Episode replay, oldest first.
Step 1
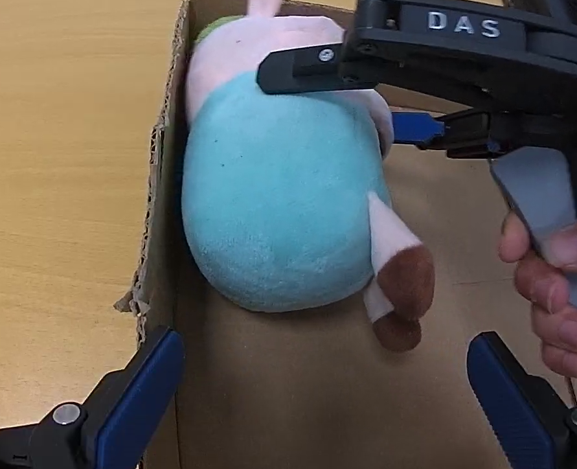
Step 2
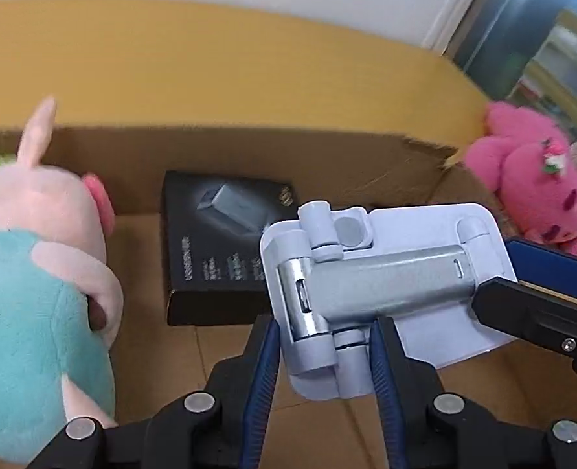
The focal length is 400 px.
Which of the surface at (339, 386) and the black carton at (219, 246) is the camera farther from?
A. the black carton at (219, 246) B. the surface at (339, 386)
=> A
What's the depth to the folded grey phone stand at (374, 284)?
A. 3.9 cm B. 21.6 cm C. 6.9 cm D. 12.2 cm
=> D
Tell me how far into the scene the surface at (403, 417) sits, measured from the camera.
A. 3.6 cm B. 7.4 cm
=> B
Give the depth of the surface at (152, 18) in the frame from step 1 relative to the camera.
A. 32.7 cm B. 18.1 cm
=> A
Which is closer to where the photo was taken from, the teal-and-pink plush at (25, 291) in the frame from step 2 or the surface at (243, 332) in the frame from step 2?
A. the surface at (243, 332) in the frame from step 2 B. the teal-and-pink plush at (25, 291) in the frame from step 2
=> B
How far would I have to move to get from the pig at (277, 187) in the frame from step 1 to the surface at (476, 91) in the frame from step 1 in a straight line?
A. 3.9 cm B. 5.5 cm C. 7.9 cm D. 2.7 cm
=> C
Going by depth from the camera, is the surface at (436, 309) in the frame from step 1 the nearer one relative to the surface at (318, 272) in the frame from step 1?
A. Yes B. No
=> B
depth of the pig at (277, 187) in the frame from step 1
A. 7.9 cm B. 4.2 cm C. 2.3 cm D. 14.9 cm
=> D
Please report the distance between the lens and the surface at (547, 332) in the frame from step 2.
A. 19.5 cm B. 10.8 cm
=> B
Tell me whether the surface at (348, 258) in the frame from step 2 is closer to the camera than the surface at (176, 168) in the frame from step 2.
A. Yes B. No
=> A
